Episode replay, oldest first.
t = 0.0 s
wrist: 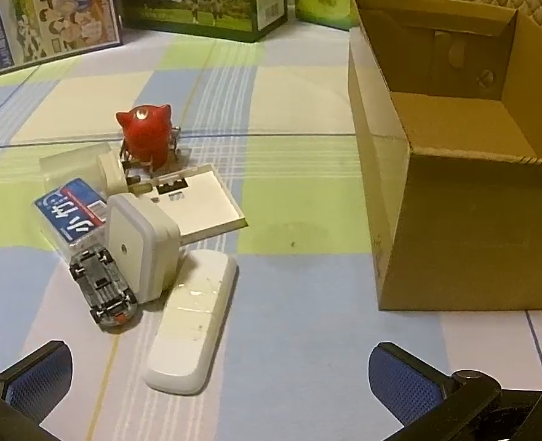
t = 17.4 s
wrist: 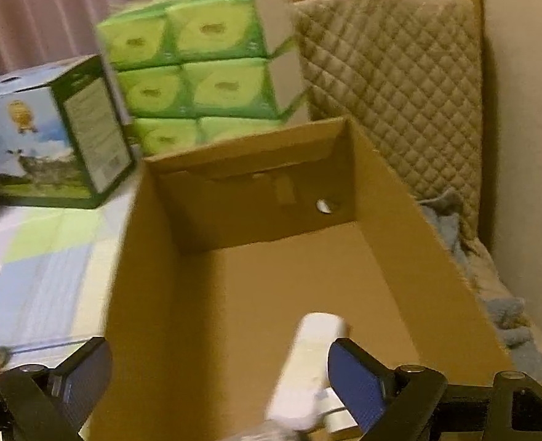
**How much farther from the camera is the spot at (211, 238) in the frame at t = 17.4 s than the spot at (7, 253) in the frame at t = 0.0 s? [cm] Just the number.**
15.1

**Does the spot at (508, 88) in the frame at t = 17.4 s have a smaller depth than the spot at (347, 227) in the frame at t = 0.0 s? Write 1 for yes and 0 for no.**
0

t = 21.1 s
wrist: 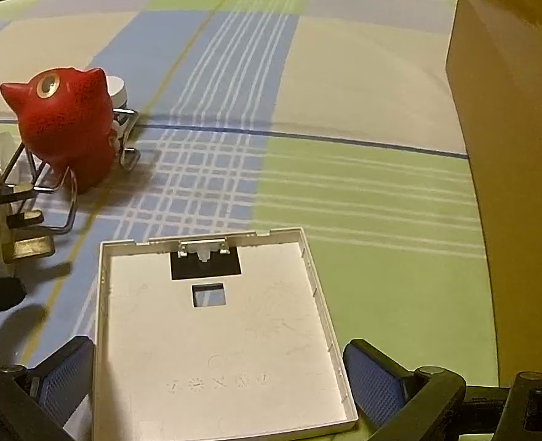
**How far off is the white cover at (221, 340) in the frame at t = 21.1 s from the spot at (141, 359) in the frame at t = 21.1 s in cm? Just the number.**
2.7

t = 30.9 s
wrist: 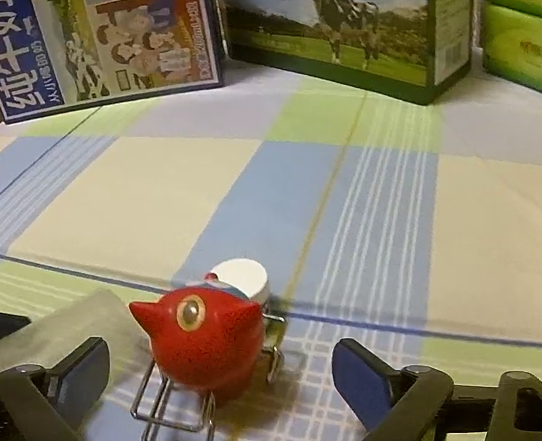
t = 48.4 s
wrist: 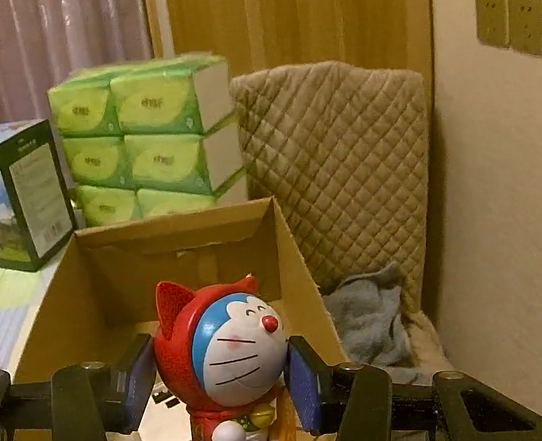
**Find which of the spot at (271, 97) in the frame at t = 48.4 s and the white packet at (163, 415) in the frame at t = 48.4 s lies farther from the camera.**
spot at (271, 97) in the frame at t = 48.4 s

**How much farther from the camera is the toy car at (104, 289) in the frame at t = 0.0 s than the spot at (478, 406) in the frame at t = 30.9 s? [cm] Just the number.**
22.2

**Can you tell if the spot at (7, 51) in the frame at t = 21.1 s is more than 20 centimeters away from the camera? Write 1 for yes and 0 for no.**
1

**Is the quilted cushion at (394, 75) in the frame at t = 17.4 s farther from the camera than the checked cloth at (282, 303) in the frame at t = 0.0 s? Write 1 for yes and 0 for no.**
1

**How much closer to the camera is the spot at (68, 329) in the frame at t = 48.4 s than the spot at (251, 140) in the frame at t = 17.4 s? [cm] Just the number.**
7.2

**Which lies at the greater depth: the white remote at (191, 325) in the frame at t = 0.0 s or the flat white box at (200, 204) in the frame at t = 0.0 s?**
flat white box

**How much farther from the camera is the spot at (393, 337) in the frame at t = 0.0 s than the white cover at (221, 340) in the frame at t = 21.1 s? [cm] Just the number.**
14.8

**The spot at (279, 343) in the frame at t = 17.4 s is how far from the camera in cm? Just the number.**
39.9

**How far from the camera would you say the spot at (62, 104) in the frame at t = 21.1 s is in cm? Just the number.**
17.8

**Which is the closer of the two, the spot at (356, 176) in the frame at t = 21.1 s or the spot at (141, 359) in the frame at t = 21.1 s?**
spot at (141, 359) in the frame at t = 21.1 s

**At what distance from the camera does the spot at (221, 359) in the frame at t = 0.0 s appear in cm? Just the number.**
28.7

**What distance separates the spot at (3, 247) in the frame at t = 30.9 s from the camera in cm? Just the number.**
31.2

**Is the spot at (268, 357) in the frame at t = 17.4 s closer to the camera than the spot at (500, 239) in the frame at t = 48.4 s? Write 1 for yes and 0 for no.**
1

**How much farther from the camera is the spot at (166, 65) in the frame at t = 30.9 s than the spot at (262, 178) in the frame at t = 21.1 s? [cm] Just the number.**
23.8

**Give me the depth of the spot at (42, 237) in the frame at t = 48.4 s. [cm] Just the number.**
62.9

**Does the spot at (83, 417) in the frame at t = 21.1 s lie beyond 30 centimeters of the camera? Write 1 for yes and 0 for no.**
0

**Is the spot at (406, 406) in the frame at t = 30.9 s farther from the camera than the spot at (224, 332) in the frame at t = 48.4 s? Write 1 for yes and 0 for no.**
0

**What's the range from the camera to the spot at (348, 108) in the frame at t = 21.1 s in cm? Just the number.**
27.6

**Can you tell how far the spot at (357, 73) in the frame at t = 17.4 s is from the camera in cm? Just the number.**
75.0

